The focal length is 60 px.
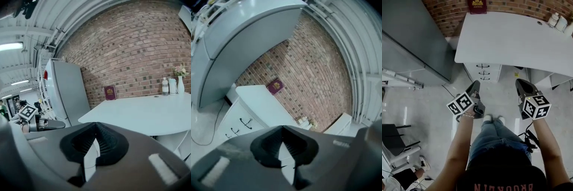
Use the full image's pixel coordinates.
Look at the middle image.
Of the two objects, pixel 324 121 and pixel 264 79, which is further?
pixel 324 121

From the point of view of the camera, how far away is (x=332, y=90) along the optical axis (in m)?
0.99

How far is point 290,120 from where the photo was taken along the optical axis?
2.338ft

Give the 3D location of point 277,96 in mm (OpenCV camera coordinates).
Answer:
(-140, 9, 857)

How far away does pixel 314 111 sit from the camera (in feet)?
3.38

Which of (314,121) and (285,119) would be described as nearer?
(285,119)

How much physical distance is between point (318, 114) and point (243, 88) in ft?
4.26

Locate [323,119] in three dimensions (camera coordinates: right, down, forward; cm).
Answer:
(85.1, 53.4, 112.8)

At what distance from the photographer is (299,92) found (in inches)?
35.34

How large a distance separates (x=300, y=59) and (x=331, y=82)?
74.6cm

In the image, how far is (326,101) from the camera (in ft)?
3.37

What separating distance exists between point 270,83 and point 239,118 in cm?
57.1

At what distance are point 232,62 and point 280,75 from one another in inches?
23.99

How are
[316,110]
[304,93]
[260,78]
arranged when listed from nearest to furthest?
[260,78]
[304,93]
[316,110]

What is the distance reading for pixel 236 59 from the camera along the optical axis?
36.0 cm

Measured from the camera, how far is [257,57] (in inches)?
24.10

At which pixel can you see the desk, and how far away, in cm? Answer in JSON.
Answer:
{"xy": [260, 106], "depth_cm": 33.2}

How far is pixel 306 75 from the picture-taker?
850mm
